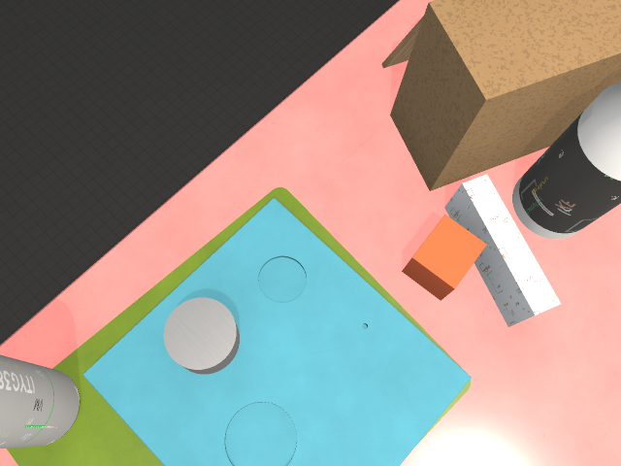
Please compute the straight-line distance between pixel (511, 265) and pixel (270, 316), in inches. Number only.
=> 7
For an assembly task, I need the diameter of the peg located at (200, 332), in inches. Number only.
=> 2
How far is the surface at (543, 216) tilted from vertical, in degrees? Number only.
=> 0
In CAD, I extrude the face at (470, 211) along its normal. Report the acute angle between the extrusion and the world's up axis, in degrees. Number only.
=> 90
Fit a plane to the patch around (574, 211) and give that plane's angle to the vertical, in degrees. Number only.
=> 0
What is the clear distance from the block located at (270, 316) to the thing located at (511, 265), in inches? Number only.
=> 2
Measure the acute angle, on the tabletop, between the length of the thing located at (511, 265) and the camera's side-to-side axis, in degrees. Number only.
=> 67
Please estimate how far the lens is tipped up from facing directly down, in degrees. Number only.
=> 20
